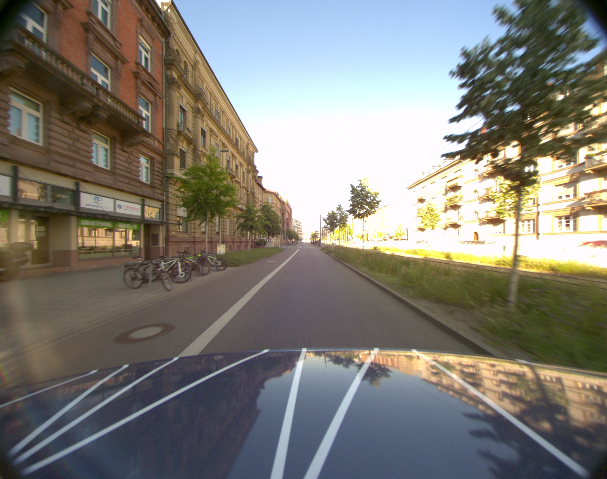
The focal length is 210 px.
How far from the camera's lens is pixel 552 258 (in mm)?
12230

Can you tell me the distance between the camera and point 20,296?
5.97m

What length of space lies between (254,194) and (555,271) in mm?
37694

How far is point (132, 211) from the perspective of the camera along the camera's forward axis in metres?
12.9

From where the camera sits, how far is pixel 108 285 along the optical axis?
7609mm

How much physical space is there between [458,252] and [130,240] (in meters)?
26.4

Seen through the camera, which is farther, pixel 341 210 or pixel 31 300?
pixel 341 210

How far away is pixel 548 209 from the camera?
879 inches

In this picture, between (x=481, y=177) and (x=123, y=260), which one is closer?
(x=123, y=260)

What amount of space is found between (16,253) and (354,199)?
14314 mm

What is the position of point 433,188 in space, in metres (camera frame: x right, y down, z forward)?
(26.38, -10.87, 43.53)

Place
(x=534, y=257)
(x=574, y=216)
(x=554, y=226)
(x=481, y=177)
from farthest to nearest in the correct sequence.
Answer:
(x=481, y=177)
(x=554, y=226)
(x=574, y=216)
(x=534, y=257)

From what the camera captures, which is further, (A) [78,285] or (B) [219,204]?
(B) [219,204]

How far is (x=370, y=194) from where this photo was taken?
13202 mm

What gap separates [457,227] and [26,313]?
45.2 m

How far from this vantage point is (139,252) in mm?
13461

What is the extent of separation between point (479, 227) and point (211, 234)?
3685 cm

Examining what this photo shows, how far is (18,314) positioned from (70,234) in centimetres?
689

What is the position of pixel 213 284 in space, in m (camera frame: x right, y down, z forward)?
(-3.55, 1.68, 8.34)

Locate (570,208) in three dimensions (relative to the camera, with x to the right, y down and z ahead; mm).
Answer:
(25484, -3201, 20424)

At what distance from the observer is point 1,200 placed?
24.4 feet

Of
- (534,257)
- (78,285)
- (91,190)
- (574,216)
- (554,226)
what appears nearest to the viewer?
(78,285)

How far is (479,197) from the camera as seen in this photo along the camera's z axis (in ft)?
103
